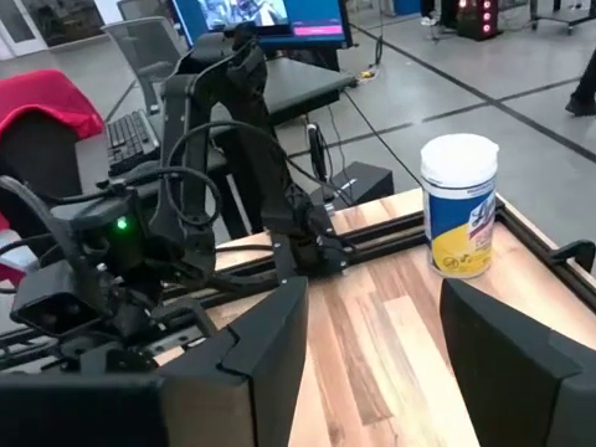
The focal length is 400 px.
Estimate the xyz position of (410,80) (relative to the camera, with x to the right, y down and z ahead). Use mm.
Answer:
(1148, -1461, 4002)

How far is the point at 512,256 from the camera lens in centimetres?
65.4

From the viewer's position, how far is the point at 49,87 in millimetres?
1531

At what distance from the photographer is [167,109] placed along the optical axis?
46.0 cm

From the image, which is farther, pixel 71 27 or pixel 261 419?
pixel 71 27

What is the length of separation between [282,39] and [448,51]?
410.6 centimetres

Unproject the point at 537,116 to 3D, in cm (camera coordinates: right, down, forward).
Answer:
(179.1, -80.6, 284.3)

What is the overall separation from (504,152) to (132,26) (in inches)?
96.13

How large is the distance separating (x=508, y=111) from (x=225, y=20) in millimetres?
2613

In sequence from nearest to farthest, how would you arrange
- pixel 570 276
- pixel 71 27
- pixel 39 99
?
1. pixel 570 276
2. pixel 39 99
3. pixel 71 27

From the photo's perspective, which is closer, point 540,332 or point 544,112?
point 540,332

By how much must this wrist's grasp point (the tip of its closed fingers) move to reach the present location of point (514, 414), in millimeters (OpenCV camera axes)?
(16, 14, -42)

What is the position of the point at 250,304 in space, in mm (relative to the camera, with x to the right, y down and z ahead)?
(-82, 142, 714)

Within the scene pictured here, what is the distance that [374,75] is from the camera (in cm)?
433.5

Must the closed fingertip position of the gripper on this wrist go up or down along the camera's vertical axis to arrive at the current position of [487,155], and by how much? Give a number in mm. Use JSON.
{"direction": "up", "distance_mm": 114}

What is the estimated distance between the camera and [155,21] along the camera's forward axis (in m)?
2.379

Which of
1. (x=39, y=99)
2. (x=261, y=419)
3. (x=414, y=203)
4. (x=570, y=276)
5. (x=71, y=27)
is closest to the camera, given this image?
(x=261, y=419)

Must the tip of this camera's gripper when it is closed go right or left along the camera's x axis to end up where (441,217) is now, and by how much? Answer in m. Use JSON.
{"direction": "right", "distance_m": 0.193}

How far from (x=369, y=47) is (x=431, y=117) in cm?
236.7

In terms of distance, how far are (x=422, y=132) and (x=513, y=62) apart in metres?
1.629

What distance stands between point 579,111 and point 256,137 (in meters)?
3.105

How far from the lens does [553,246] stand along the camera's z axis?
0.625 metres

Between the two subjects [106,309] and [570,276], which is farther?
[570,276]

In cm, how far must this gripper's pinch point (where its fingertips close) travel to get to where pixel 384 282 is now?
59.4

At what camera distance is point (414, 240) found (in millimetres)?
730

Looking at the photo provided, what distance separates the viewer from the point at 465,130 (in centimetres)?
291.4

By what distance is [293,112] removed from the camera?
1.120 metres
